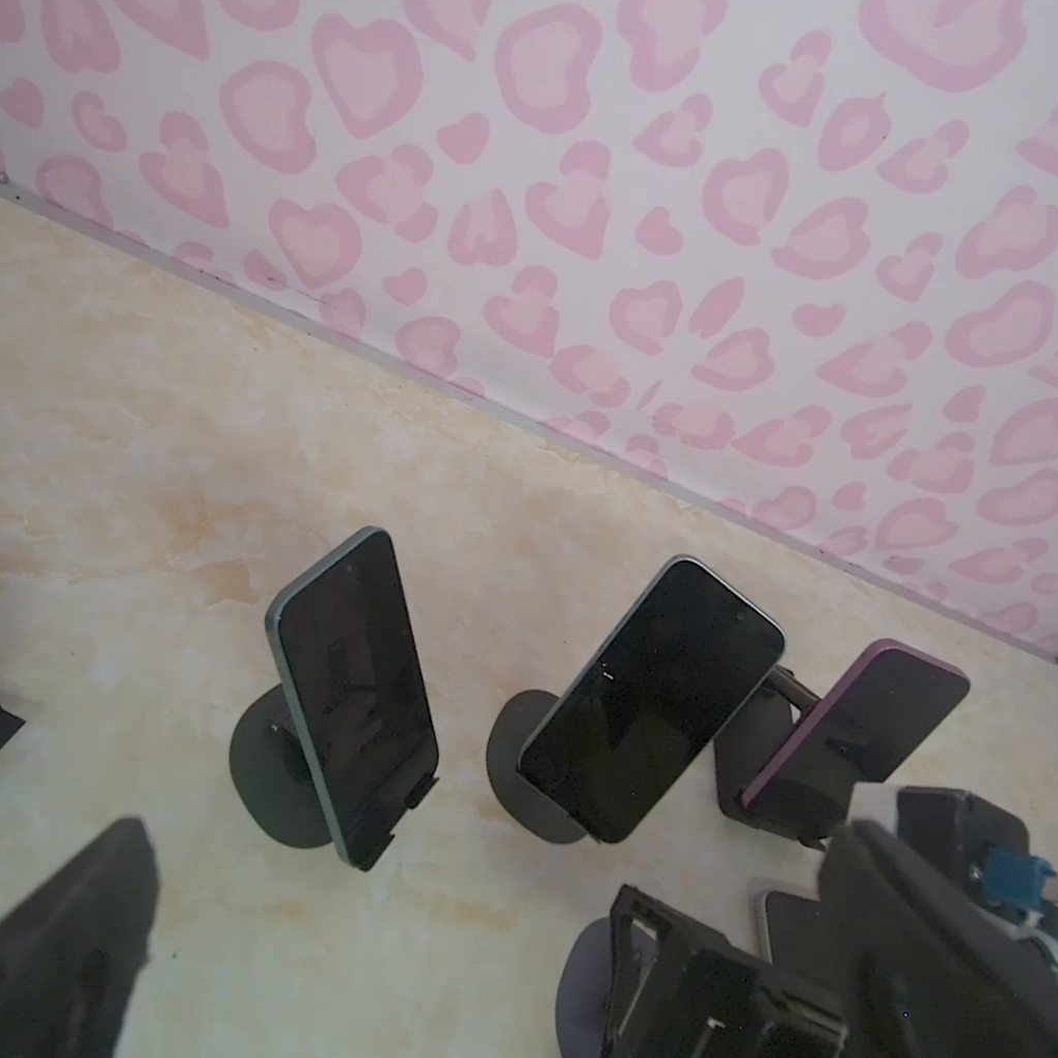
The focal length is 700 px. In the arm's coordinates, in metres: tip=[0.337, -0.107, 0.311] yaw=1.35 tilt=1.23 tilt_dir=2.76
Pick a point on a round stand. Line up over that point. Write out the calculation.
Round stand: at (273, 787)
Where the gripper would land: (184, 1053)
Gap right in the picture ~ 0.017 m
Gap up in the picture ~ 0.103 m
Picture right, in the arm's axes = (cos(yaw), sin(yaw)) = (cos(1.35), sin(1.35)) = (0.219, 0.976)
Picture up, in the arm's axes = (-sin(yaw), cos(yaw)) = (-0.976, 0.219)
Move = gap right * picture right + gap up * picture up = 0.017 * (0.219, 0.976) + 0.103 * (-0.976, 0.219) = (-0.097, 0.039) m
Goal = tip + move = (0.337, -0.107) + (-0.097, 0.039) = (0.240, -0.068) m
Length of the move = sqrt((-0.097)**2 + 0.039**2) = 0.105 m
Already lined up (within 0.02 m)? 0.105 >= 0.02, so no
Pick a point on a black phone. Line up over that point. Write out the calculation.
Black phone: at (650, 692)
Where the gripper would land: (184, 1053)
Gap right in the picture ~ 0.180 m
Gap up in the picture ~ 0.134 m
Picture right, in the arm's axes = (cos(yaw), sin(yaw)) = (cos(1.35), sin(1.35)) = (0.219, 0.976)
Picture up, in the arm's axes = (-sin(yaw), cos(yaw)) = (-0.976, 0.219)
Move = gap right * picture right + gap up * picture up = 0.180 * (0.219, 0.976) + 0.134 * (-0.976, 0.219) = (-0.091, 0.205) m
Goal = tip + move = (0.337, -0.107) + (-0.091, 0.205) = (0.246, 0.098) m
Length of the move = sqrt((-0.091)**2 + 0.205**2) = 0.224 m
Already lined up (within 0.02 m)? 0.224 >= 0.02, so no
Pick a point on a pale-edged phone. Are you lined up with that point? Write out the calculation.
Pale-edged phone: at (354, 692)
Where the gripper would land: (184, 1053)
Gap right in the picture ~ 0.030 m
Gap up in the picture ~ 0.115 m
Picture right, in the arm's axes = (cos(yaw), sin(yaw)) = (cos(1.35), sin(1.35)) = (0.219, 0.976)
Picture up, in the arm's axes = (-sin(yaw), cos(yaw)) = (-0.976, 0.219)
Move = gap right * picture right + gap up * picture up = 0.030 * (0.219, 0.976) + 0.115 * (-0.976, 0.219) = (-0.106, 0.054) m
Goal = tip + move = (0.337, -0.107) + (-0.106, 0.054) = (0.231, -0.053) m
Length of the move = sqrt((-0.106)**2 + 0.054**2) = 0.119 m
Lined up (within 0.02 m)? 0.119 >= 0.02, so no
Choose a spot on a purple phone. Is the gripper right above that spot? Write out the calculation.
Purple phone: at (855, 712)
Where the gripper would land: (184, 1053)
Gap right in the picture ~ 0.328 m
Gap up in the picture ~ 0.149 m
Picture right, in the arm's axes = (cos(yaw), sin(yaw)) = (cos(1.35), sin(1.35)) = (0.219, 0.976)
Picture up, in the arm's axes = (-sin(yaw), cos(yaw)) = (-0.976, 0.219)
Move = gap right * picture right + gap up * picture up = 0.328 * (0.219, 0.976) + 0.149 * (-0.976, 0.219) = (-0.074, 0.353) m
Goal = tip + move = (0.337, -0.107) + (-0.074, 0.353) = (0.263, 0.246) m
Length of the move = sqrt((-0.074)**2 + 0.353**2) = 0.361 m
Lined up (within 0.02 m)? 0.361 >= 0.02, so no
